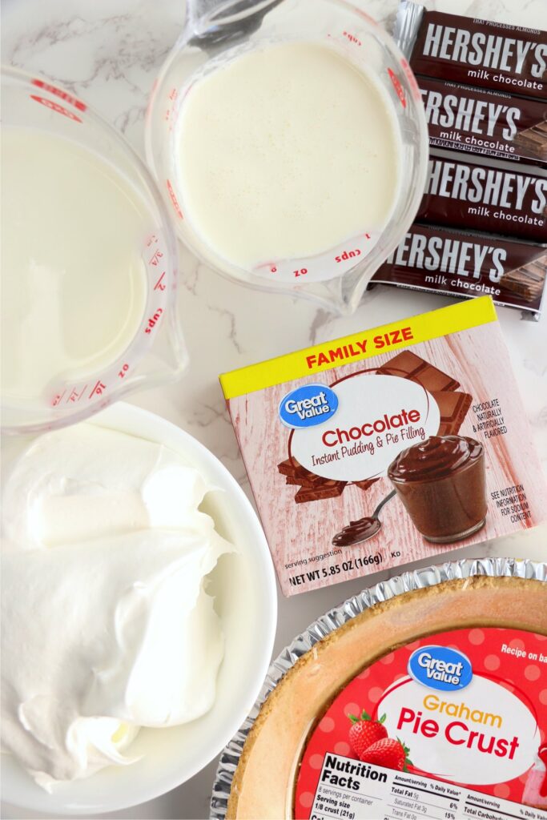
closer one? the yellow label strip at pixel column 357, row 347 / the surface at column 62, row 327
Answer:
The surface at column 62, row 327, by the look of it.
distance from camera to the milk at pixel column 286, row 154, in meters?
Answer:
Looks like 0.446 m.
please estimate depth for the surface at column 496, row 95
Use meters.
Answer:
It's 0.497 m away.
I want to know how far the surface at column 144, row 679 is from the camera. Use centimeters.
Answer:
It's roughly 43.1 cm from the lens.
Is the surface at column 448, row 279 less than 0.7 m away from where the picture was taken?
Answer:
yes
